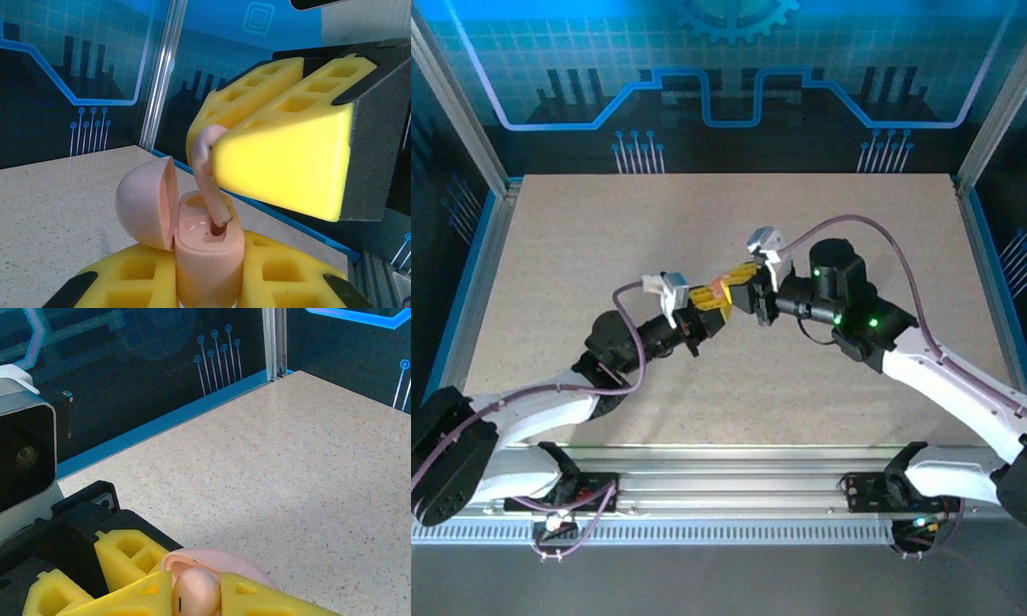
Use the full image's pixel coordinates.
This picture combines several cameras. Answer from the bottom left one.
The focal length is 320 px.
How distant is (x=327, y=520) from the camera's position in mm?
453

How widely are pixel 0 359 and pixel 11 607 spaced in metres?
0.589

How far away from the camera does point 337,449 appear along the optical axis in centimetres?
56.3

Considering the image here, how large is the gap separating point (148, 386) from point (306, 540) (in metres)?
0.480

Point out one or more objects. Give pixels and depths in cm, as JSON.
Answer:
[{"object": "pale pink earbud", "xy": [195, 600], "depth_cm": 7.9}]

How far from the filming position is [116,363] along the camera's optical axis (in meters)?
0.664

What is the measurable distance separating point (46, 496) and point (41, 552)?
0.030 m

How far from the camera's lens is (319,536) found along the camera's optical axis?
43.5cm

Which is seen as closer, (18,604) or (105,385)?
(18,604)

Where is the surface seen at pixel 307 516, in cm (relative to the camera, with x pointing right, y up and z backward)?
(14.7, -7.8, -46.4)

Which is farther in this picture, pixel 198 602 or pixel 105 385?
pixel 105 385

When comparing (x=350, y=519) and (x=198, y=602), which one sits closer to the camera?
(x=198, y=602)

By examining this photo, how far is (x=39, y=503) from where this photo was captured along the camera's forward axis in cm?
14.9

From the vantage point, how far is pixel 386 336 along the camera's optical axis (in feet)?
1.908

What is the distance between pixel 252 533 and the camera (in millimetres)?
458

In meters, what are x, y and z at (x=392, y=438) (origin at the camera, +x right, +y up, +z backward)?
(0.319, 0.040, -0.559)

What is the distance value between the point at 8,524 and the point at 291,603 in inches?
4.95

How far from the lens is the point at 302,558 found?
0.414 m
